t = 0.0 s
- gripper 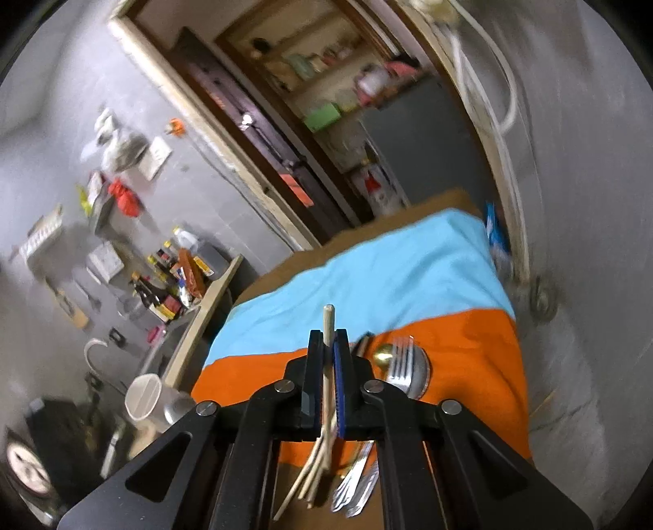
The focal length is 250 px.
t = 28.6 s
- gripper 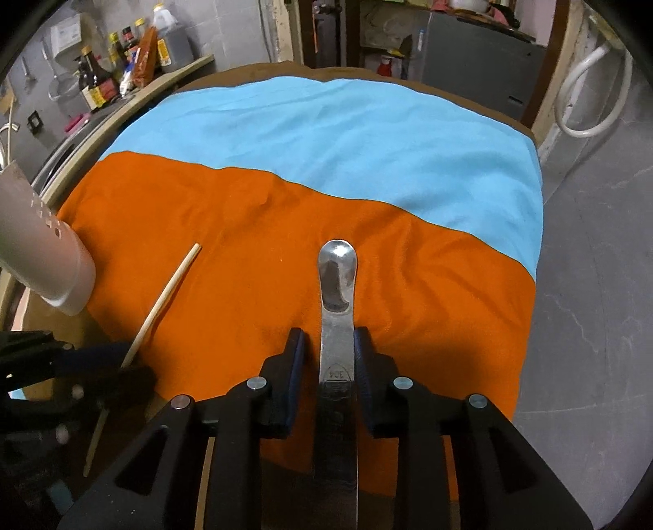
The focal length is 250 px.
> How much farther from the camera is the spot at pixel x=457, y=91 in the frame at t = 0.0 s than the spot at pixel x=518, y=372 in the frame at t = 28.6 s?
40.4 cm
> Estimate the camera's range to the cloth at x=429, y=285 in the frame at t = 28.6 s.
approximately 12.7 cm
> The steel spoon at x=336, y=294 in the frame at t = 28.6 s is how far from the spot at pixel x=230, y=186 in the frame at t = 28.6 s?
approximately 10.8 cm
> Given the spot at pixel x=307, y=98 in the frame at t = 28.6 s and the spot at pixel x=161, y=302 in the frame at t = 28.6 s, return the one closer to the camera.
the spot at pixel x=161, y=302 in the frame at t = 28.6 s
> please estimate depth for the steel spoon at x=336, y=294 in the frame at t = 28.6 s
approximately 12.6 cm
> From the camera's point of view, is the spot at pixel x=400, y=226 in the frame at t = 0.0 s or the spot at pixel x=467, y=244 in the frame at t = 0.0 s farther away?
the spot at pixel x=400, y=226 in the frame at t = 0.0 s
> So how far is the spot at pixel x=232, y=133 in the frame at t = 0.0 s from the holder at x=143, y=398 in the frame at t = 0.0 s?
approximately 77.8 cm
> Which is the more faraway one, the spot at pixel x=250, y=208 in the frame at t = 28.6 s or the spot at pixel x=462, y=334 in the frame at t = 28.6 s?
the spot at pixel x=250, y=208 in the frame at t = 28.6 s
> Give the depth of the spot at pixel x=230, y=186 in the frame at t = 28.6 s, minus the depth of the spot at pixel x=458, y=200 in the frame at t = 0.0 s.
-15.6 cm
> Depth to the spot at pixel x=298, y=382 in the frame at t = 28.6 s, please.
approximately 9.0 cm
